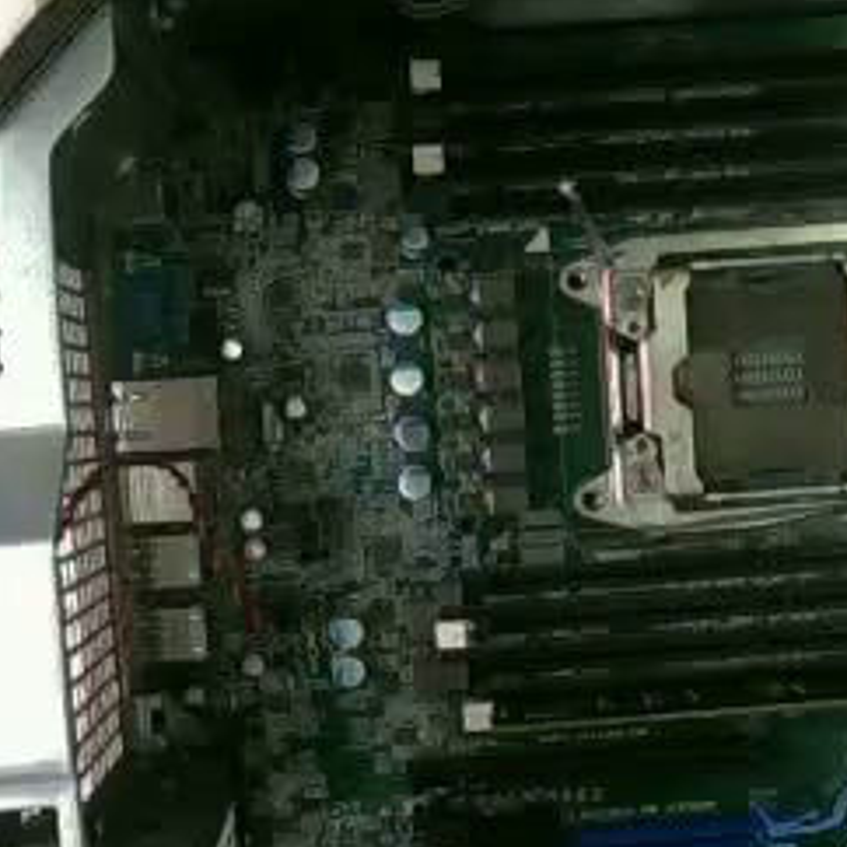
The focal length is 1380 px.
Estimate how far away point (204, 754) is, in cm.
33.9
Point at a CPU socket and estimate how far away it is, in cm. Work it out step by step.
Pixel: (768, 351)
Edges: (756, 228), (775, 518)
Apparent span = √((775 - 756)² + (518 - 228)²) = 291 px
True span ≈ 7.4 cm
Depth = focal length · true span / apparent span = 1380 · 7.4 / 291 = 35.1 cm
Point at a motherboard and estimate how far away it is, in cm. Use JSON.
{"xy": [743, 446], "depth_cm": 34.9}
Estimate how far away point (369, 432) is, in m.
0.348
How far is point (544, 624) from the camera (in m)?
0.347
